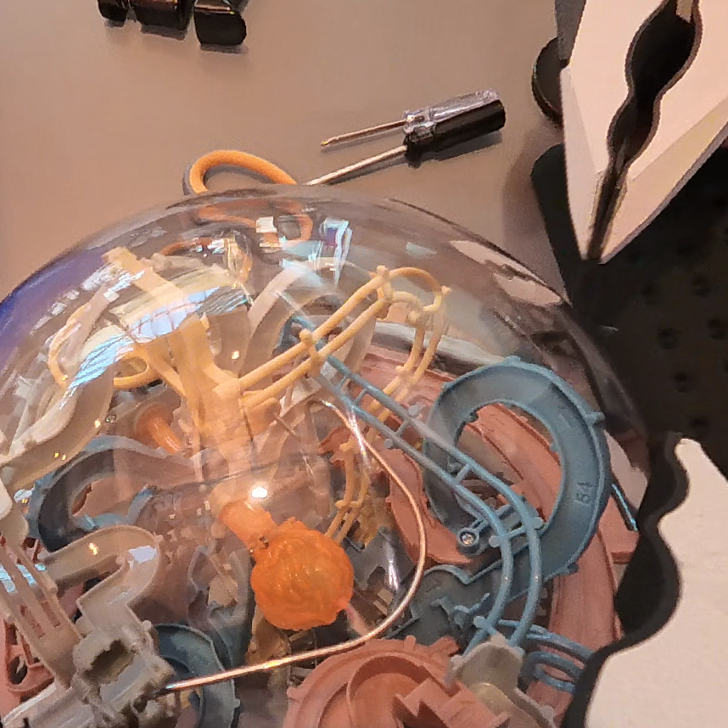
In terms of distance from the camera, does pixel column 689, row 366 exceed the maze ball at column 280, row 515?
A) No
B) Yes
B)

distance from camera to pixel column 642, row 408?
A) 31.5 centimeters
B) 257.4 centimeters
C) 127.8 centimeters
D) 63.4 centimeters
A)

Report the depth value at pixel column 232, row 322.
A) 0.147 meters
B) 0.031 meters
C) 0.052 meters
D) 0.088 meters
A)

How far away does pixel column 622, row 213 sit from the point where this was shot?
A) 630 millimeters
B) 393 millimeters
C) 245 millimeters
C)

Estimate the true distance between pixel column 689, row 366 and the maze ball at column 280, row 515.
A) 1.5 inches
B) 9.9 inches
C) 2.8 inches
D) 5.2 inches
B)

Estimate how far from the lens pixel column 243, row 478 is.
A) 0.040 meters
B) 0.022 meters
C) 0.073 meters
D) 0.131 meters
D)

